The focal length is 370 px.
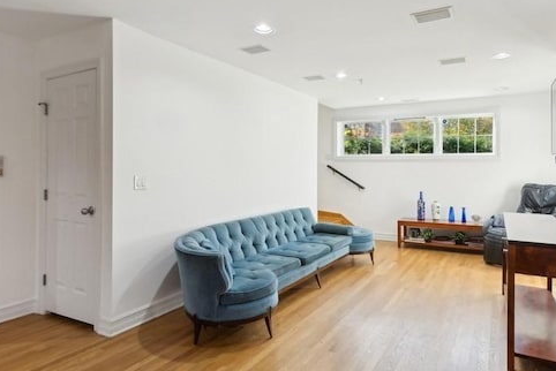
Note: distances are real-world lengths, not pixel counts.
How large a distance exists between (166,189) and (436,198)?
14.8 feet

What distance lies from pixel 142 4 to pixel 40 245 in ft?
7.76

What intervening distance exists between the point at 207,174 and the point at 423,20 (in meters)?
2.41

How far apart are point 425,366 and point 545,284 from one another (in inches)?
99.5

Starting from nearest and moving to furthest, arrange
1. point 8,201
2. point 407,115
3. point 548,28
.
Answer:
point 548,28 < point 8,201 < point 407,115

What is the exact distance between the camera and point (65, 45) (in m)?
3.25

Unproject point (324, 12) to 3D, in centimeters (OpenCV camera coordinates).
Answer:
(34, -126, 261)

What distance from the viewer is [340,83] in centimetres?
477

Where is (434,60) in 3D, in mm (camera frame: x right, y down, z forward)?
(1631, -1305, 3668)

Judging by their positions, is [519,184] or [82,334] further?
[519,184]

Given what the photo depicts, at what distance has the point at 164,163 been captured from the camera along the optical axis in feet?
11.0

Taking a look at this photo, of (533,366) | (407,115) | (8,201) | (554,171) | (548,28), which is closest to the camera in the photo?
(533,366)

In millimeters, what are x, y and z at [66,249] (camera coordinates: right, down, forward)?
(-1808, 546, 3348)

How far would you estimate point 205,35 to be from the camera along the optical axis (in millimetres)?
3127

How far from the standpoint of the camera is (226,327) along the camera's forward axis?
2.85 metres

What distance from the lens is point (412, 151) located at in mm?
6280

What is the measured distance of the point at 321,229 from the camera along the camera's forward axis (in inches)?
193

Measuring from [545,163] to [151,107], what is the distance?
5445 mm

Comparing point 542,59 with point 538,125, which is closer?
point 542,59

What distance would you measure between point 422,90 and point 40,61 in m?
4.54

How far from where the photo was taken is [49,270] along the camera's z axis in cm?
348

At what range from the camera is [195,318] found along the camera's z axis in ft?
9.20
